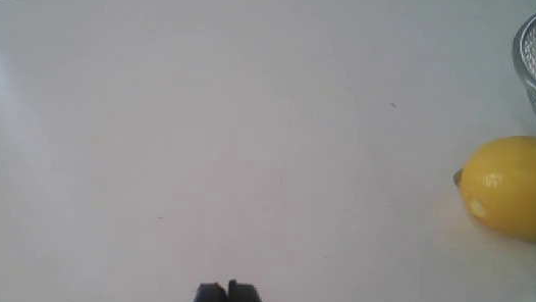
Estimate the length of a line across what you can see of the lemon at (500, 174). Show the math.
True size: about 5.1 cm
Opposite edges: (500, 139), (500, 232)
Apparent size = 232 - 139 = 93 px
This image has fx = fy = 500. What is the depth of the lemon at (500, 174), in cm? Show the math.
Distance from the camera = focal length * true size / apparent size = 500 * 5.1 / 93 = 27.4 cm
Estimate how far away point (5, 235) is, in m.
0.33
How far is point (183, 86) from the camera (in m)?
0.45
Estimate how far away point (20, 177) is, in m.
0.38
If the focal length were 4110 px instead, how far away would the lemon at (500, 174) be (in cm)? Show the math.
Distance from the camera = focal length * true size / apparent size = 4110 * 5.1 / 93 = 225.4 cm
